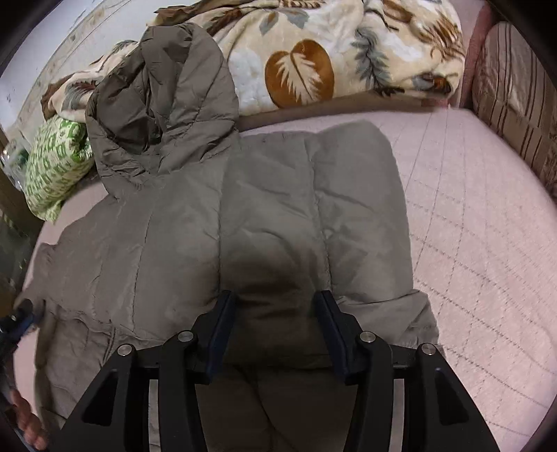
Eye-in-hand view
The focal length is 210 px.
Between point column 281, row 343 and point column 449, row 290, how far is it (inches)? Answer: 5.4
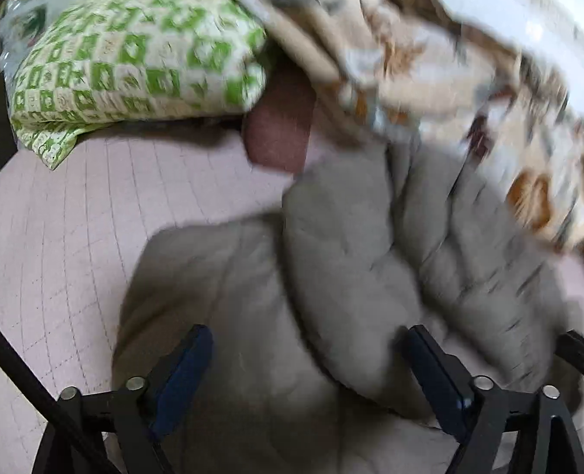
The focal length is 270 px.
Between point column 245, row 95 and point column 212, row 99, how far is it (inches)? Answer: 1.4
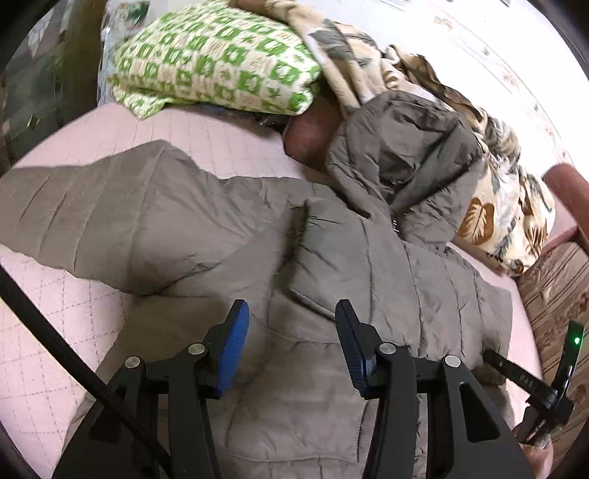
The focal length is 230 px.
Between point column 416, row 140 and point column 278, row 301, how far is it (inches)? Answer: 13.0
